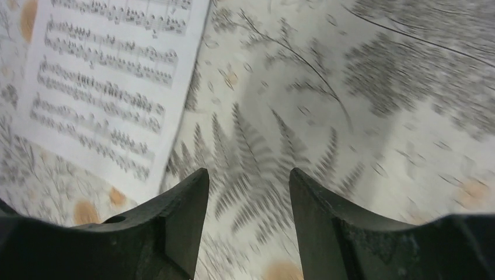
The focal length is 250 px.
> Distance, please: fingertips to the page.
18.1cm
